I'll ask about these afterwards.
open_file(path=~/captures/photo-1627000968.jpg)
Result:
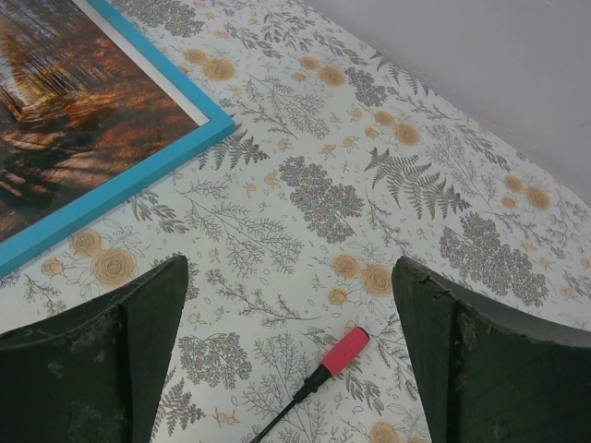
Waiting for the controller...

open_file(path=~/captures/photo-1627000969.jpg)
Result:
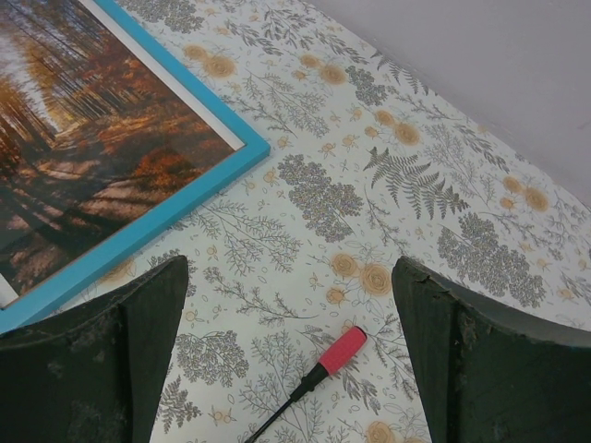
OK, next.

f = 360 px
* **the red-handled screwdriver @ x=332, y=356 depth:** 35.5 cm.
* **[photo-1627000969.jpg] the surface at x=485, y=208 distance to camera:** 50.4 cm.
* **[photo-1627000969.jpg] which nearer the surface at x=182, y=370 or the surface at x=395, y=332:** The surface at x=182, y=370.
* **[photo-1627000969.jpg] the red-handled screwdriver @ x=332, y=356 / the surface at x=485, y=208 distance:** 31.3 cm.
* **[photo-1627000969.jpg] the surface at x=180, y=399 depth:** 32.8 cm.
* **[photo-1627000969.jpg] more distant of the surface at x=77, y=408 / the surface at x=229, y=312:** The surface at x=229, y=312.
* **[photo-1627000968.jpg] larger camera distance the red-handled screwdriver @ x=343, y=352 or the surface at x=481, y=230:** The surface at x=481, y=230.
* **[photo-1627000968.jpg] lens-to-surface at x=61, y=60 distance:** 45.8 cm.
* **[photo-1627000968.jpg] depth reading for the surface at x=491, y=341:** 7.6 cm.
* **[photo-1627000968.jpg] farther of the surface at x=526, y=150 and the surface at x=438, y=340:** The surface at x=526, y=150.
